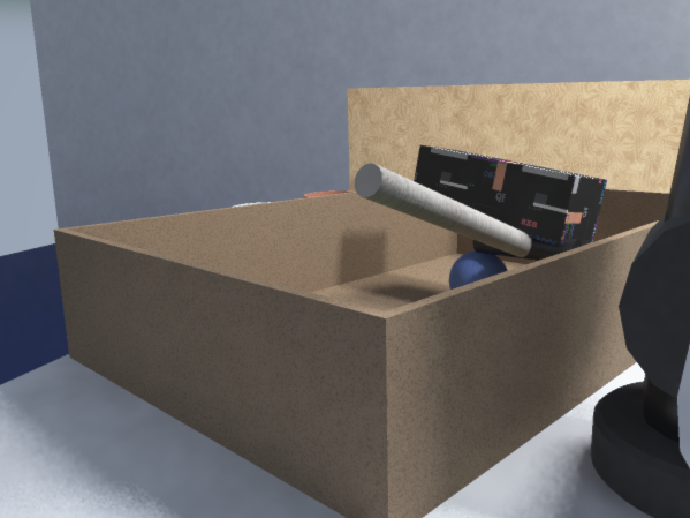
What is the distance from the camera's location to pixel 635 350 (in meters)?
0.324

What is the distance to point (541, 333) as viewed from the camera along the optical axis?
413 mm

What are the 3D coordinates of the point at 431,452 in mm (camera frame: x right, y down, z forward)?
(47, 105, 342)

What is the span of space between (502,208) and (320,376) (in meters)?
0.373

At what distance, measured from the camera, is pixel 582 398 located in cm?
47.3

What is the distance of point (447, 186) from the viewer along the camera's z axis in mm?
700

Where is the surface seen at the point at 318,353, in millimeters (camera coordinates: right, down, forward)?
(-14, 50, 342)

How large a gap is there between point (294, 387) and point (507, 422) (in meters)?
0.139

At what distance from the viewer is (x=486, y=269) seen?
2.196 feet

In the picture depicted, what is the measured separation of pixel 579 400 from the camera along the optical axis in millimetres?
471

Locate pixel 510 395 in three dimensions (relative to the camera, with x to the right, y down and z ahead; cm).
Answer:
(10.4, 8.6, 39.5)

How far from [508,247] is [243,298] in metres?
0.310

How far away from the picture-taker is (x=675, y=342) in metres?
0.313

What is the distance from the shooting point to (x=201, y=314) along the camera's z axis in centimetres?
42.4

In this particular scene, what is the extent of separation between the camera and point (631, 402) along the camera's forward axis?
0.393 m
